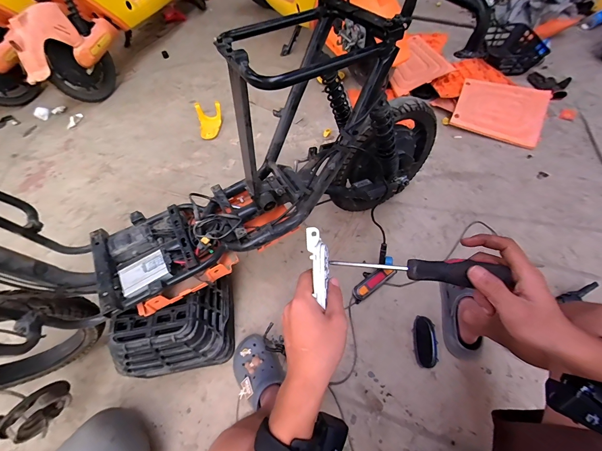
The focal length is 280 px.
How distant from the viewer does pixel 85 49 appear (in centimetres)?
133.2

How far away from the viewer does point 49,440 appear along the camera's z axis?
2.338 feet

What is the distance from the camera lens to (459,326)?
0.744 metres

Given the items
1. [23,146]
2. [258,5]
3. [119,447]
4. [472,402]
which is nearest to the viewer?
[119,447]

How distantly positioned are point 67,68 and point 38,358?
4.344 feet

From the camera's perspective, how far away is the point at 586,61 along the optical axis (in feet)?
5.878

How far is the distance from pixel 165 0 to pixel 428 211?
200.1cm

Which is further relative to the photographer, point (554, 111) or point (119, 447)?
point (554, 111)

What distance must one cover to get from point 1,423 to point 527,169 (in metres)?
1.775

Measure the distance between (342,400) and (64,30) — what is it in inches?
72.54

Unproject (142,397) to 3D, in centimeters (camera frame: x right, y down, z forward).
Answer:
(-42.3, 46.1, 74.7)

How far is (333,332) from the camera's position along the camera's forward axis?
300mm

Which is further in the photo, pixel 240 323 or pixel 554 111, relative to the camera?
pixel 554 111

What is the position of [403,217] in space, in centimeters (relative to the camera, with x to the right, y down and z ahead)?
(37.0, -2.8, 100.4)

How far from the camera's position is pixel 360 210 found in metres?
1.005

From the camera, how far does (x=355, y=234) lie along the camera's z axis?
3.226ft

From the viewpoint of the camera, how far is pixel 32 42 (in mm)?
1190

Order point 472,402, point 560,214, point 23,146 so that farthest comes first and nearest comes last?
point 23,146 > point 560,214 > point 472,402

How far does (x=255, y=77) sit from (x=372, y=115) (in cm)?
26.1

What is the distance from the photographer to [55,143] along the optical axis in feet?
4.442

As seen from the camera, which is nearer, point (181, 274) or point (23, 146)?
point (181, 274)

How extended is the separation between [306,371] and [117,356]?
21.58 inches

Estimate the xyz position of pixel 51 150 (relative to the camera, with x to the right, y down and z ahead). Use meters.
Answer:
(-1.188, -0.358, 1.329)
